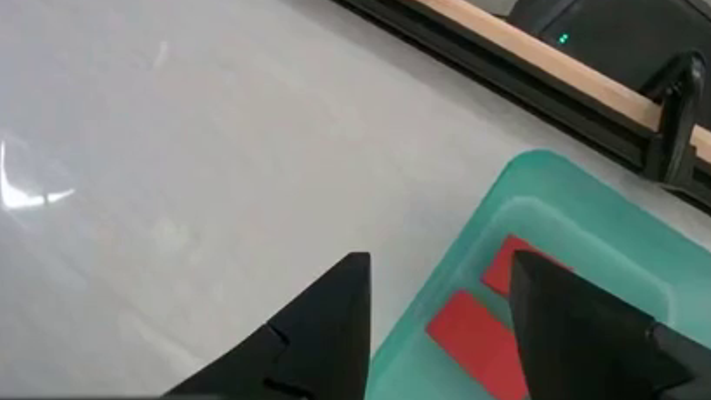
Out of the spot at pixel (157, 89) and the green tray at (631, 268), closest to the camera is the green tray at (631, 268).
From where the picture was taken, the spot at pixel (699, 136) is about 320 mm away.
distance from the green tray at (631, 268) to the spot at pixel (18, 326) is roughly 372 mm
